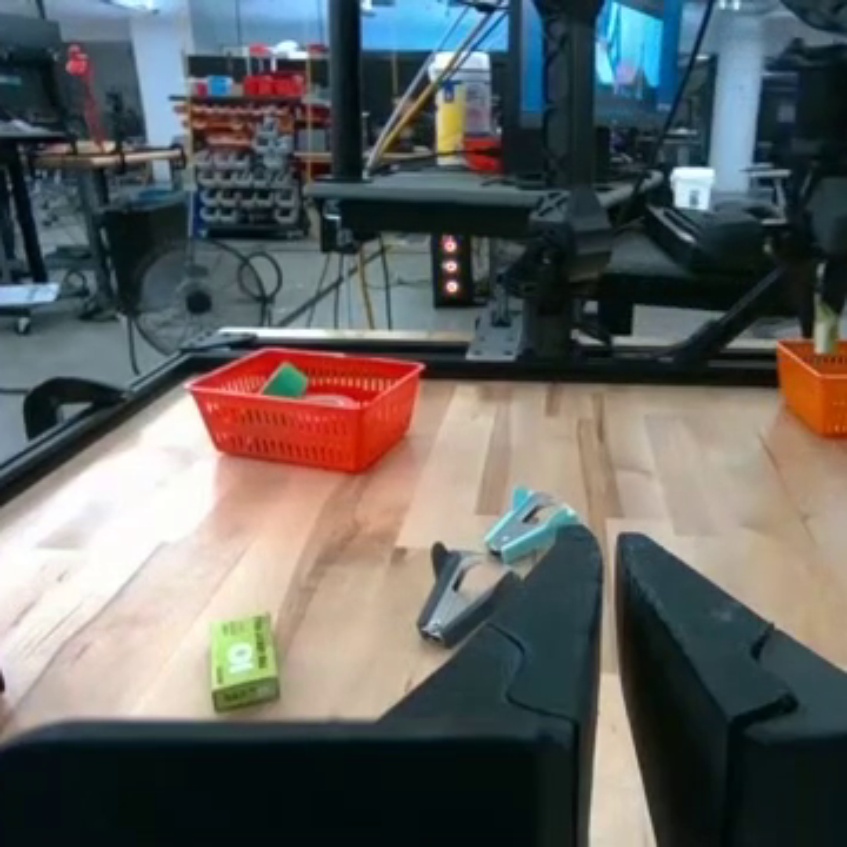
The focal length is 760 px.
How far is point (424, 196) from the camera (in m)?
1.023
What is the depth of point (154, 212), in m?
3.206
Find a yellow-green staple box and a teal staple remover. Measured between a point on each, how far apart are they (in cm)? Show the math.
Yellow-green staple box: pixel (245, 678), depth: about 32.8 cm
Teal staple remover: pixel (523, 532), depth: about 46.7 cm
Offset across the image: about 12.6 cm
Depth offset = 46.7 - 32.8 = 13.9 cm
Distance = sqrt(offset across the image^2 + depth offset^2) = sqrt(12.6^2 + 13.9^2) = 18.8 cm
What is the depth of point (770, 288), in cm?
71.1
